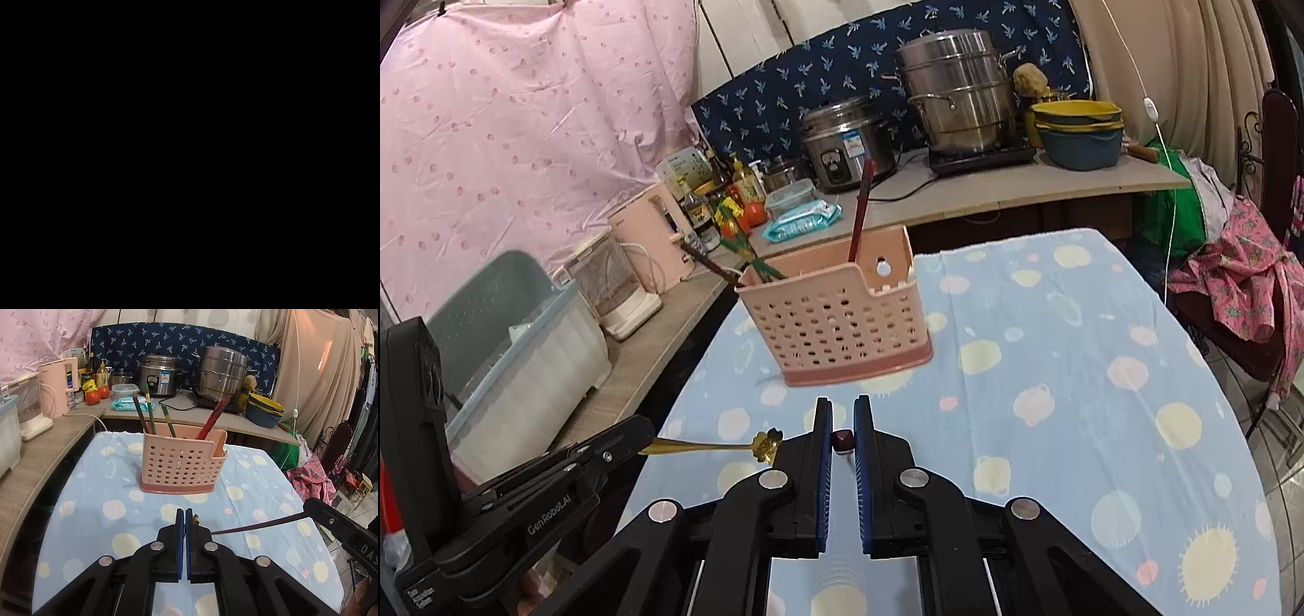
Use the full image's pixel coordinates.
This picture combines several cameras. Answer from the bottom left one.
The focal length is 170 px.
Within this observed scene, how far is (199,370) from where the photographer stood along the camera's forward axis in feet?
2.844

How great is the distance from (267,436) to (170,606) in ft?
2.739

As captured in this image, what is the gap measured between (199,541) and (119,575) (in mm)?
48

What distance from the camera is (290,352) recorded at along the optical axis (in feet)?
2.853

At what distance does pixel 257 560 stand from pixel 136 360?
132.5 cm

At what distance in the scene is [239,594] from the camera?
1.79 inches

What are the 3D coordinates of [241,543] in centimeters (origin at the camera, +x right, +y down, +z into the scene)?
(11.0, 16.6, 30.6)

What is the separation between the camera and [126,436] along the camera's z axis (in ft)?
1.790

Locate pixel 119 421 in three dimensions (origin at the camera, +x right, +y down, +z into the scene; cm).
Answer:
(-33.1, -20.1, 74.0)

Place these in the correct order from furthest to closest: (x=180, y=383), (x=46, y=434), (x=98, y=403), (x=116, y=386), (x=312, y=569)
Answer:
(x=180, y=383) > (x=116, y=386) > (x=98, y=403) > (x=46, y=434) > (x=312, y=569)

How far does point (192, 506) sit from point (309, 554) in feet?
1.087

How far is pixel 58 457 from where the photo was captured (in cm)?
34.1

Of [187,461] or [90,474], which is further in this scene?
[90,474]

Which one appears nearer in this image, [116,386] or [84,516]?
[84,516]

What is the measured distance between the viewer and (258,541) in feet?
1.031

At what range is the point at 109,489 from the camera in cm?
34.8

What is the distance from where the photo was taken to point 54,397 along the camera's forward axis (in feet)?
1.544
